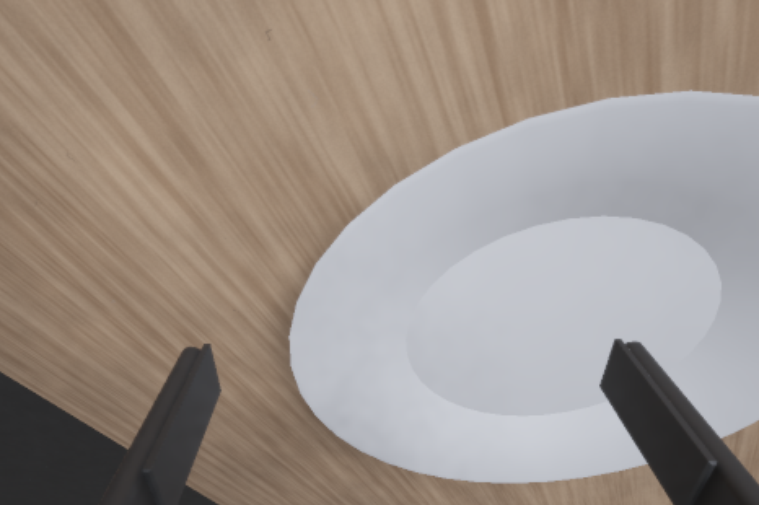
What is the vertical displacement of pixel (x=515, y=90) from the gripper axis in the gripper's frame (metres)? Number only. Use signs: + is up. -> +0.053
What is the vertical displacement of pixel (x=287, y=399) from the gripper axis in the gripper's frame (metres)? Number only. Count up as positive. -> -0.118
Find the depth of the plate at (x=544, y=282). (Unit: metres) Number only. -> 0.177
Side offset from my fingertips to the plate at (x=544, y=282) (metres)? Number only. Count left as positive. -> -0.063
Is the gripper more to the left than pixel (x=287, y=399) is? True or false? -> false
